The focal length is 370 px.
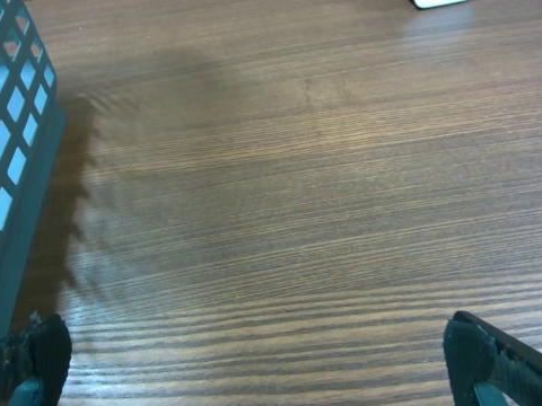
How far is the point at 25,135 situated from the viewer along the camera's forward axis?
26.3cm

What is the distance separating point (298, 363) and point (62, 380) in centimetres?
14.3

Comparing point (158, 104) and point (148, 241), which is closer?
point (148, 241)

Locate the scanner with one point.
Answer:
(439, 3)

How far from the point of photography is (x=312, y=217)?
266 millimetres

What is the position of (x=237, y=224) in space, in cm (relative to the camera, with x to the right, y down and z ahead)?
(-2.4, 1.6, 26.5)

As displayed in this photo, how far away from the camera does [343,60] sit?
380 mm

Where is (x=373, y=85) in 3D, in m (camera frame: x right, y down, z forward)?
(0.097, -0.113, 0.352)

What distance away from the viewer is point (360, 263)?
0.241m

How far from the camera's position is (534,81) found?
1.119 ft

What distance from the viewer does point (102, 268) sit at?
0.819ft

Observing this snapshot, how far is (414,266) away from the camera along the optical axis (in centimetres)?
23.8

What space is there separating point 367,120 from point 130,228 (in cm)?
21.7

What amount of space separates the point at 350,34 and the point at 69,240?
351 mm

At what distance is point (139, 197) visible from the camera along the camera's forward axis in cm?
28.5

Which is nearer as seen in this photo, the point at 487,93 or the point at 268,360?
the point at 268,360

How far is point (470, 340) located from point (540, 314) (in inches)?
6.92

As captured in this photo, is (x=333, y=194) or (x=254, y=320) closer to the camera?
(x=254, y=320)
